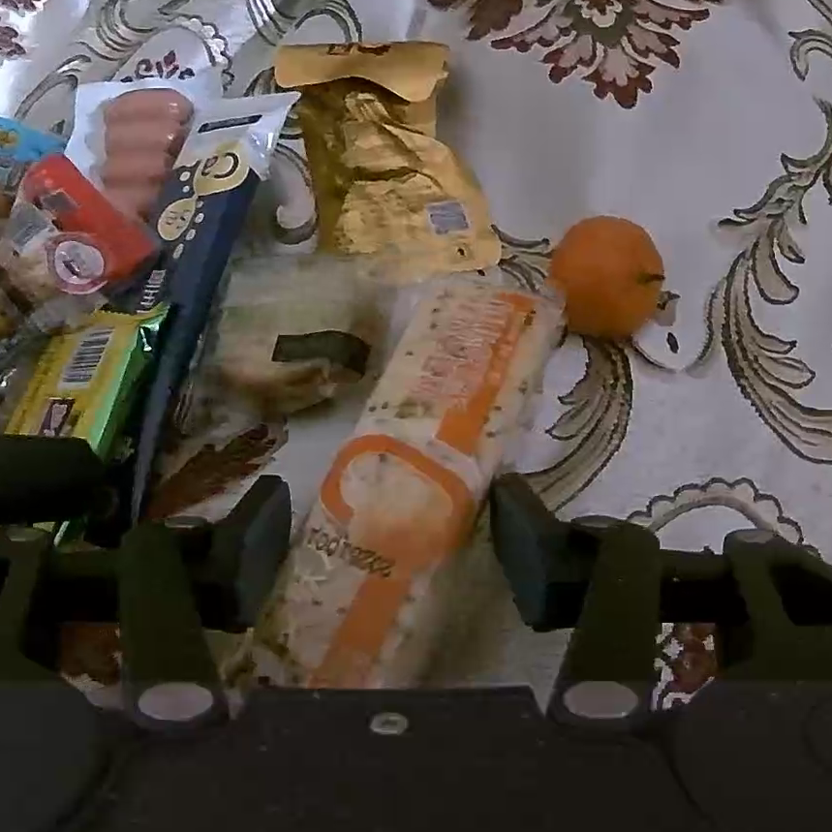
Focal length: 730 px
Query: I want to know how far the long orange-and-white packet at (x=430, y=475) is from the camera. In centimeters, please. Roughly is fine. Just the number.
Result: 15
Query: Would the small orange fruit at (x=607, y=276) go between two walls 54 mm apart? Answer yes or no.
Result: yes
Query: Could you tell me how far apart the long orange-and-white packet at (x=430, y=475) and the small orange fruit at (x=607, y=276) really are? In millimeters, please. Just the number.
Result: 86
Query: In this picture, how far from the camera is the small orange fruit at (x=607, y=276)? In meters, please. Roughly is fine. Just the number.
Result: 0.20
